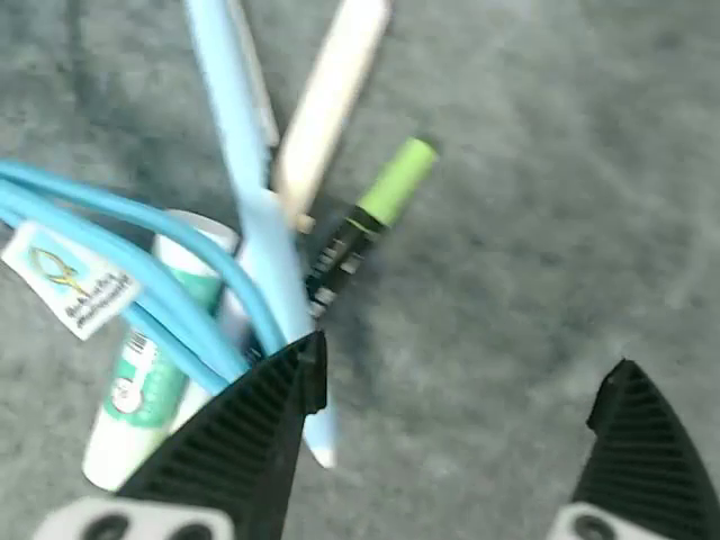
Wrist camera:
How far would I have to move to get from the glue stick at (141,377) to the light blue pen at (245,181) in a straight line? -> Looks like 6.3 cm.
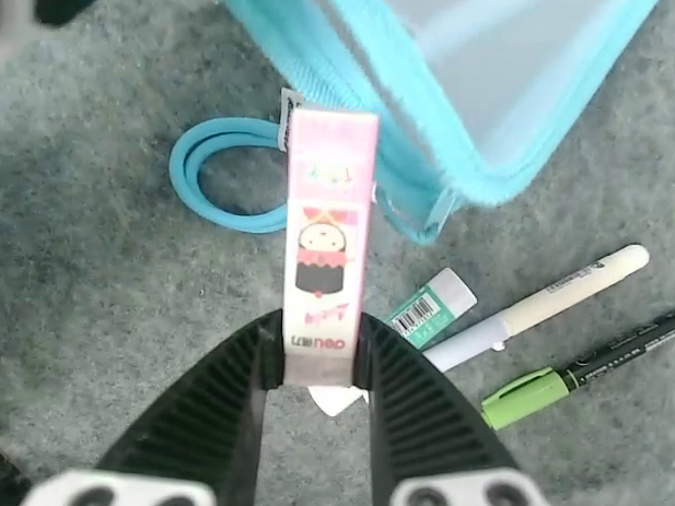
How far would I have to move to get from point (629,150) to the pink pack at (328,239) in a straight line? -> Looks like 17.4 cm.
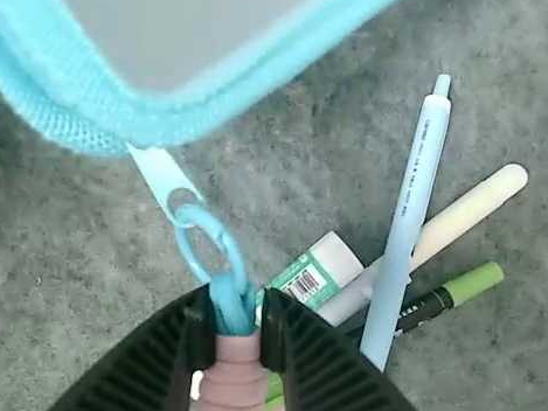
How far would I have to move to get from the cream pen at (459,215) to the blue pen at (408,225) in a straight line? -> Looks like 2.3 cm.
